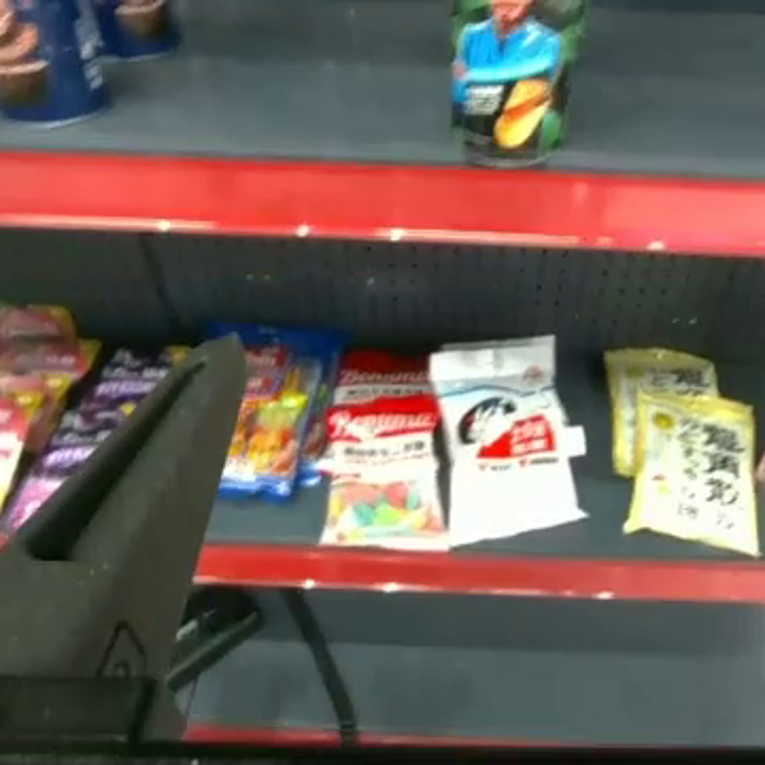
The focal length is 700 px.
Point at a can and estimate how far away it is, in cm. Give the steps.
Pixel: (517, 35)
Endpoints: (451, 82), (568, 82)
Apparent size = 568 − 451 = 117 px
Physical size ≈ 6.1 cm
Distance from the camera = focal length × physical size ÷ apparent size = 700 × 6.1 ÷ 117 = 36.5 cm
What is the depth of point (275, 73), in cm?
48.2
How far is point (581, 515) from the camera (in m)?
0.723
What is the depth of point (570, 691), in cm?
100.4
